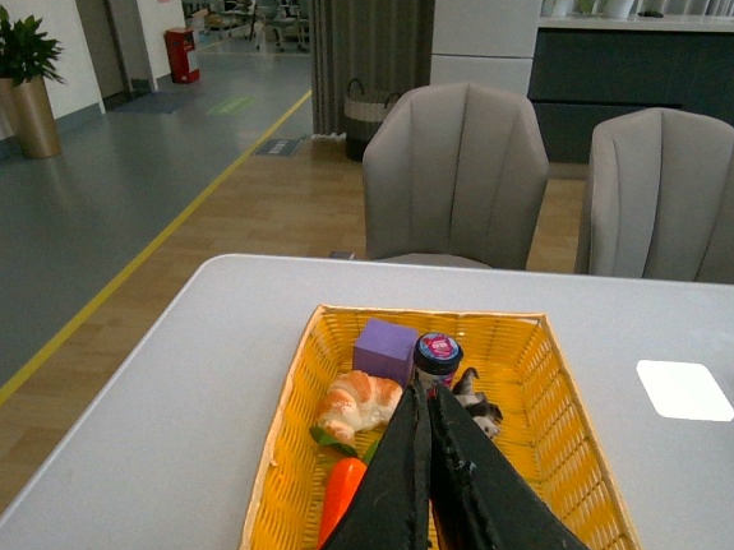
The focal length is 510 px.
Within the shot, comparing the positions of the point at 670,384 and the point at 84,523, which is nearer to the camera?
the point at 84,523

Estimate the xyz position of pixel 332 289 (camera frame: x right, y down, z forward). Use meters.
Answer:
(-0.053, 0.022, 0.798)

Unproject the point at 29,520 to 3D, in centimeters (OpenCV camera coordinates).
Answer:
(-30.6, 22.3, 45.6)

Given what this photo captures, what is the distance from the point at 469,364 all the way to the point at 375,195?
717 millimetres

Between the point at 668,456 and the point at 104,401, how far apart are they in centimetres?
62.2

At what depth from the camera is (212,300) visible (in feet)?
2.546

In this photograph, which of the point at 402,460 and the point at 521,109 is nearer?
the point at 402,460

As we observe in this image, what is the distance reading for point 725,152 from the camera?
1.047 metres

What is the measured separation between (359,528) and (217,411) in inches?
21.64

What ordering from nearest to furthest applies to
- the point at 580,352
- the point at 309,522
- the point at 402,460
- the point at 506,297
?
the point at 402,460 → the point at 309,522 → the point at 580,352 → the point at 506,297

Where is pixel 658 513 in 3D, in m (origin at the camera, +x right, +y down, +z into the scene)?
(0.266, 0.218, 0.449)

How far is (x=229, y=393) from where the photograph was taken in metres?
0.596

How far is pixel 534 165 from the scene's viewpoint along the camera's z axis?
1.101 meters

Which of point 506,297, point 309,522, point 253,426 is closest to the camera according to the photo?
point 309,522

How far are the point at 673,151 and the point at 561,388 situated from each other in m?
0.799

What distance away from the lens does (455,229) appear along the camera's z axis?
1.289 meters

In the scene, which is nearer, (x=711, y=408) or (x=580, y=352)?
(x=711, y=408)

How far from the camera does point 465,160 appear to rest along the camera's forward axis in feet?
3.956

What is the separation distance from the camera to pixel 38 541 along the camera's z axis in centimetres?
43.8

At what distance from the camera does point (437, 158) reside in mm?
1215

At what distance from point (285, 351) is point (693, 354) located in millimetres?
539

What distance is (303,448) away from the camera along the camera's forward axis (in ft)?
1.537

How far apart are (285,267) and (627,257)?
73.0cm
